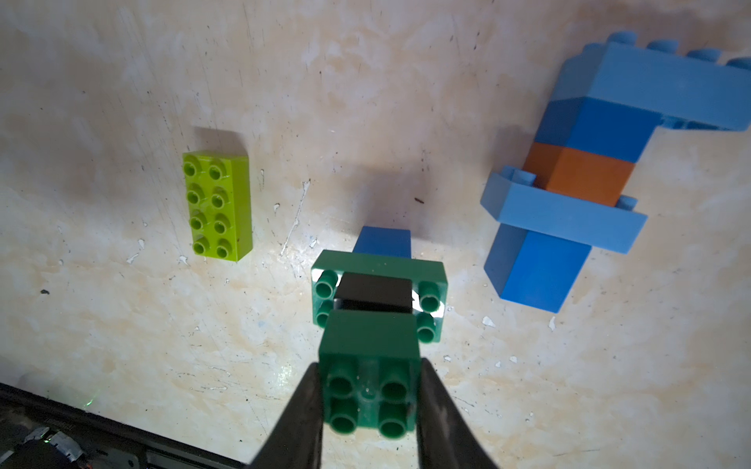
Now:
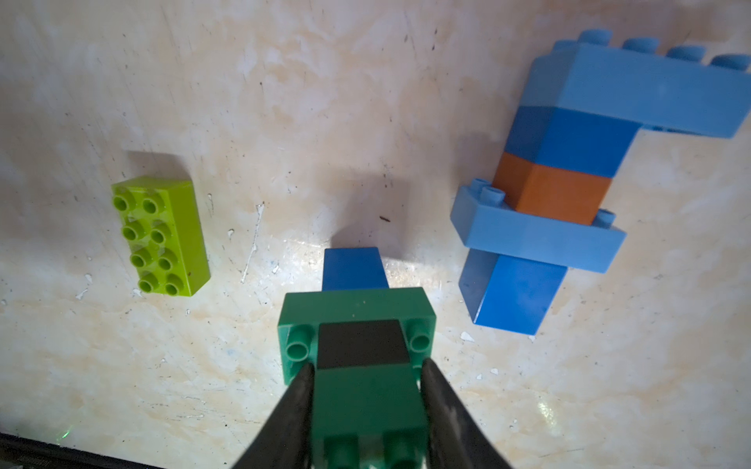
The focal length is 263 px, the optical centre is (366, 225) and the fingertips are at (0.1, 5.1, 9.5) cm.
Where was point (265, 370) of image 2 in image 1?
[292, 344]
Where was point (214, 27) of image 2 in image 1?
[286, 22]
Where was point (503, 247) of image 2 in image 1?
[532, 223]
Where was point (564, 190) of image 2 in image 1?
[591, 172]
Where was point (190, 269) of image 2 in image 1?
[239, 236]
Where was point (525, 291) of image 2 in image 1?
[550, 267]
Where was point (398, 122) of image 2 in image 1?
[439, 112]
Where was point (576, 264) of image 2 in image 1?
[599, 243]
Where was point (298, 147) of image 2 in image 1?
[347, 130]
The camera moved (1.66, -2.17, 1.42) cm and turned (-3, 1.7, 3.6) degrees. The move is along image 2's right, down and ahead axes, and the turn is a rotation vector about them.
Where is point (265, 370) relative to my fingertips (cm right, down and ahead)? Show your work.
Same point in image 1: (292, 344)
Lens distortion: small
Without the rotation = (292, 344) rotated by (3, -1.7, -3.6) degrees = (292, 333)
Shift in y = 333 - 370 = -37 px
Pixels from centre = 333 - 225 = 108 px
Depth = (focal length * move down - pixels from centre * move ahead) / shift = (263 * (-2.17) - 108 * 1.42) / (-37) = (-570.71 - 153.36) / (-37) = -724.07 / (-37) = 19.6 cm
Right of the camera: about -7.5 cm
Down from the camera: about 10.1 cm
From the fingertips = (right, down, depth) - fingertips = (-7.5, 10.1, 19.6) - (0.1, 5.1, 9.5) = (-7.6, 5.0, 10.1) cm
Between the fingers? no
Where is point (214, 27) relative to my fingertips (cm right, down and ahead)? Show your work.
Same point in image 1: (286, 22)
Lens distortion: small
Without the rotation = (286, 22) rotated by (3, -1.7, -3.6) degrees = (260, 3)
Shift in x = 260 - 214 = 46 px
Pixels from centre = 260 - 366 = -106 px
Depth = (focal length * move right - pixels from centre * move ahead) / shift = (263 * 1.66 - (-106) * 1.42) / 46 = (436.58 - (-150.52)) / 46 = 587.1 / 46 = 12.8 cm
Right of the camera: about -7.4 cm
Down from the camera: about -9.0 cm
From the fingertips = (right, down, depth) - fingertips = (-7.4, -9.0, 12.8) - (0.1, 5.1, 9.5) = (-7.5, -14.1, 3.3) cm
Between the fingers? no
